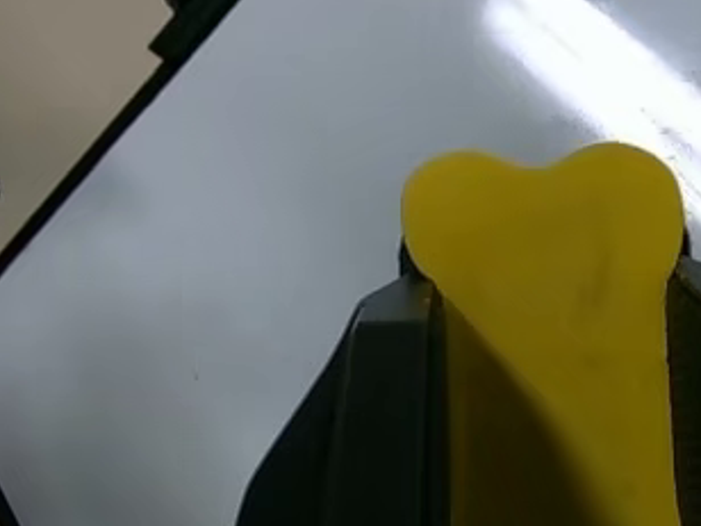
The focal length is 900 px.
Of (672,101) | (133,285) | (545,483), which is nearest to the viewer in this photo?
(545,483)

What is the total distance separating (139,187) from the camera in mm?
211

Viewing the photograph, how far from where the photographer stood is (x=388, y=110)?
0.600ft

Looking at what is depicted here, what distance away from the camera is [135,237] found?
208mm

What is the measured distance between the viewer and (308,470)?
7.1cm

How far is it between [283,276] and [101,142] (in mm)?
64

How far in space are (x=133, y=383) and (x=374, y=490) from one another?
0.471 feet

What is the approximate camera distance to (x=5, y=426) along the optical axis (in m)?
0.217

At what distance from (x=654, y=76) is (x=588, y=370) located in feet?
0.282

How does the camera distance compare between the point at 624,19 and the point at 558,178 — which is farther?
the point at 624,19

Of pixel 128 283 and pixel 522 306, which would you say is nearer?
pixel 522 306

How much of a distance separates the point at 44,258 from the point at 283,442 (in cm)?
16.2

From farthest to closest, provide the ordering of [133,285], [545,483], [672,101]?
1. [133,285]
2. [672,101]
3. [545,483]

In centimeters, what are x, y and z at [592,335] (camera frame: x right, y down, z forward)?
(2.5, 0.8, 9.2)

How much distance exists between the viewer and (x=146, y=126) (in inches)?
8.41

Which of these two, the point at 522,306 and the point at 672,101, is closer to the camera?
the point at 522,306

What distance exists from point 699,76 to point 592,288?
0.081 metres

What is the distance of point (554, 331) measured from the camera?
9.3 centimetres

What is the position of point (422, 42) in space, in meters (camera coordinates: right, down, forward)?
(0.015, -0.045, 0.182)

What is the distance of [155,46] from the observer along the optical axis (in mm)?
217

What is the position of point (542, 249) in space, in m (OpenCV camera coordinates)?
(0.021, -0.001, 0.094)

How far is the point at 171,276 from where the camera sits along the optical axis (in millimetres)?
201
